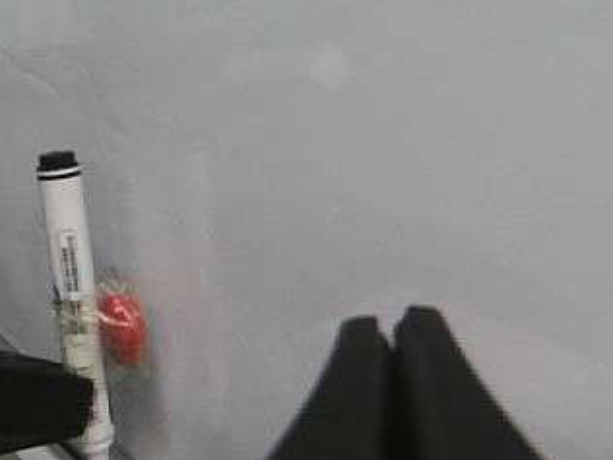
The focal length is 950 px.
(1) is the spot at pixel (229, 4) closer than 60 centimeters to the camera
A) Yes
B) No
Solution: A)
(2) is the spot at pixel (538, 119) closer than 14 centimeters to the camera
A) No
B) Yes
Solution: A)
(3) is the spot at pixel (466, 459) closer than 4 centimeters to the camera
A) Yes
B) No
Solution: B)
